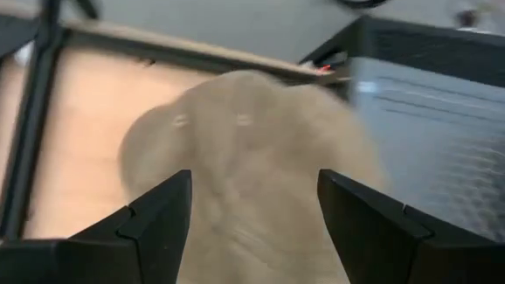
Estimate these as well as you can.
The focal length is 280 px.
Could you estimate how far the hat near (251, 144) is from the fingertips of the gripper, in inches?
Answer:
3.9 inches
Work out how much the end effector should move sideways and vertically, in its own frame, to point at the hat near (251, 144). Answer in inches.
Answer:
0.3 inches to the right, 1.0 inches down
